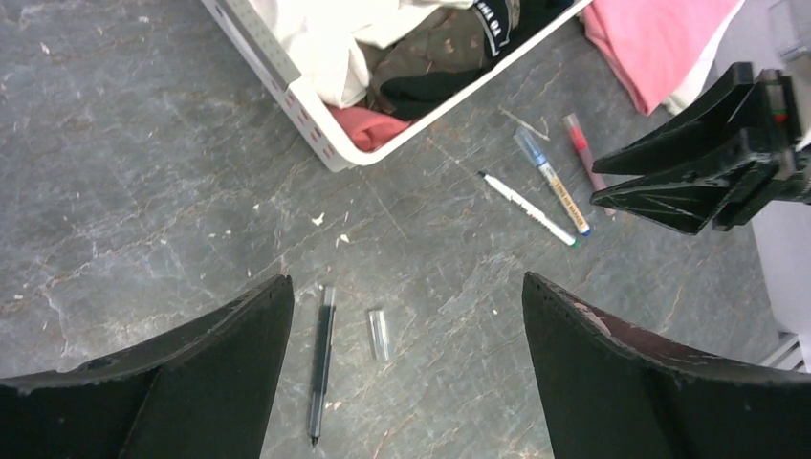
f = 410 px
For the next grasp on the dark pen seen at 328,310, shift left or shift right?
Answer: left
Which way should I jog the tool to line it up with the white pen seen at 493,182, left or right?
Answer: right
What is the distance between the camera and the white pen seen at 493,182? (Unit: centimetres)
Answer: 39 cm
Does the TCP fall short of the dark pen seen at 328,310 after 4 cm along its heading?
Answer: yes
